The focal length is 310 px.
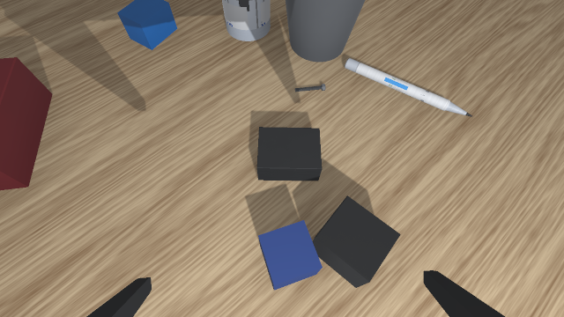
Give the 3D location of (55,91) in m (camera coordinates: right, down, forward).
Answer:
(-0.227, -0.067, 0.307)

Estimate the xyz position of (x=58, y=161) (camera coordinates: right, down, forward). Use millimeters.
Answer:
(-196, 3, 270)

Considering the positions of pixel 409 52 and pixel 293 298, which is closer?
pixel 293 298

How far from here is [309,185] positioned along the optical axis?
10.40 inches

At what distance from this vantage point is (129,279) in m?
0.226

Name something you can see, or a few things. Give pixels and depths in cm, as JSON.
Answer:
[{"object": "cup", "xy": [321, 26], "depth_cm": 28.6}, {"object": "block", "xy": [289, 254], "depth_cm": 20.4}, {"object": "marker", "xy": [404, 87], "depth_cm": 30.7}, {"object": "bolt", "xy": [311, 88], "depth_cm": 31.0}]

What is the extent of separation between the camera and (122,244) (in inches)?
9.35

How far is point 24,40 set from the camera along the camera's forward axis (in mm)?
339

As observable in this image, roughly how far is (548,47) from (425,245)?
29.7 cm

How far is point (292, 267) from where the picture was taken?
0.656ft

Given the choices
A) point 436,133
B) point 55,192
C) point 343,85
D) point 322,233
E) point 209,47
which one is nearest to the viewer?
point 322,233

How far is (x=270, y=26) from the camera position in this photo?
14.11 inches

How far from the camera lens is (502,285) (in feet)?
0.751

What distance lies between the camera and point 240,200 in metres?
0.256

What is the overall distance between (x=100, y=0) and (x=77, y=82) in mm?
131

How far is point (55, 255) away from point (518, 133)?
0.415m

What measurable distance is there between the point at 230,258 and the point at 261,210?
0.144 ft

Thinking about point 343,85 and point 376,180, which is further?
point 343,85
